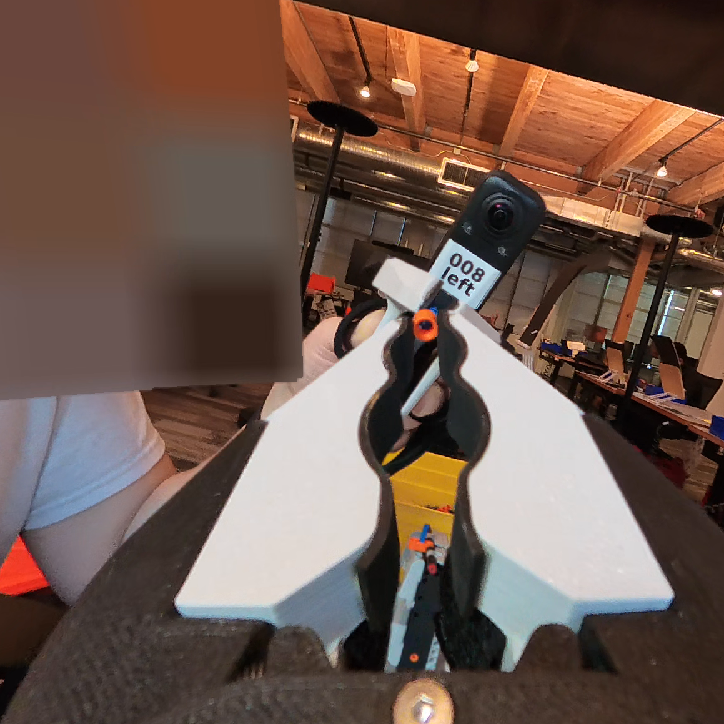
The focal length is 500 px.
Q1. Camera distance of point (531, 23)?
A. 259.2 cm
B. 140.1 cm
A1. A.

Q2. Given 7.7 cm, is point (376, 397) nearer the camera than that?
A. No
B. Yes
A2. A.

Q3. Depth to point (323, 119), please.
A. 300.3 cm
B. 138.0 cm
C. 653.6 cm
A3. A.

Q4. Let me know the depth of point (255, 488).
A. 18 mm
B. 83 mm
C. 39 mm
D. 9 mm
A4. B.

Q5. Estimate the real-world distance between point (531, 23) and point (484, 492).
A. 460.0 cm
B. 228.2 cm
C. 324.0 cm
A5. C.

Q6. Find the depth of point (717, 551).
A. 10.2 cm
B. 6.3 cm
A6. B.

